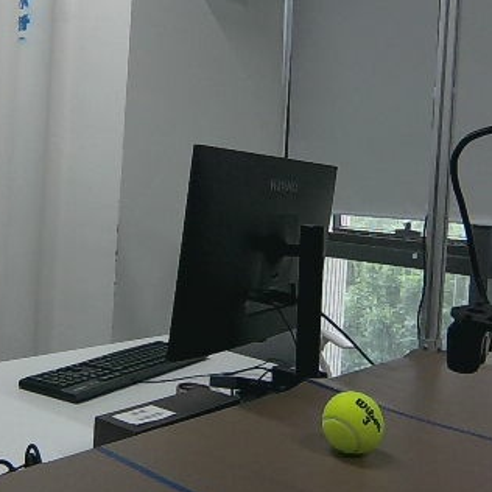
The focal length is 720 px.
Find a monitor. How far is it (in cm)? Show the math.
Location: (240, 293)
Opposite edges: (244, 345), (268, 157)
Span in pixels = √((268 − 244)² + (345 − 157)²) = 190 px
True span ≈ 31.5 cm
Distance from the camera = focal length × true span ÷ span in pixels = 720 × 31.5 ÷ 190 = 119.4 cm
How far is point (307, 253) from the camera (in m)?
1.209
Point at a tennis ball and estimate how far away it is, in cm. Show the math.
Location: (351, 416)
Opposite edges: (353, 391), (353, 453)
Span in pixels = 453 − 391 = 62 px
True span ≈ 6.7 cm
Distance from the camera = focal length × true span ÷ span in pixels = 720 × 6.7 ÷ 62 = 77.8 cm
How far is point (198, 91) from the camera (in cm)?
268.1
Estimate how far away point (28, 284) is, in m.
2.578
